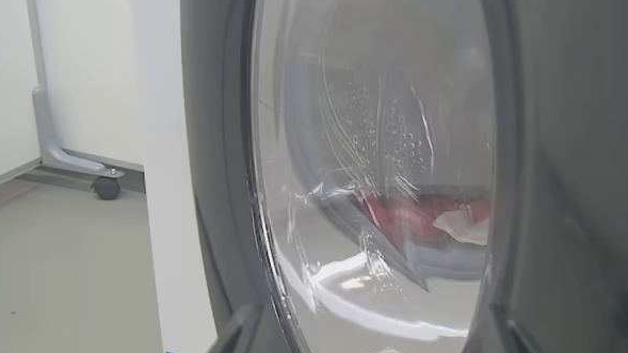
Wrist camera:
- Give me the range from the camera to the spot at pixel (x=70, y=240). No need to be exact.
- Its depth is about 113 cm.
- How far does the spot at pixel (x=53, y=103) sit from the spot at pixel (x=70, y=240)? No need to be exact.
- My estimate is 35 cm.
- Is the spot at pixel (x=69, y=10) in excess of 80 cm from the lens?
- yes
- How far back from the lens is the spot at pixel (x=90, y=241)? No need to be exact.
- It's about 113 cm away.
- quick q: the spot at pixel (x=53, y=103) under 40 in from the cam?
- no
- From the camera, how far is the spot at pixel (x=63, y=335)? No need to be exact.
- The camera is 84 cm from the spot at pixel (x=63, y=335).
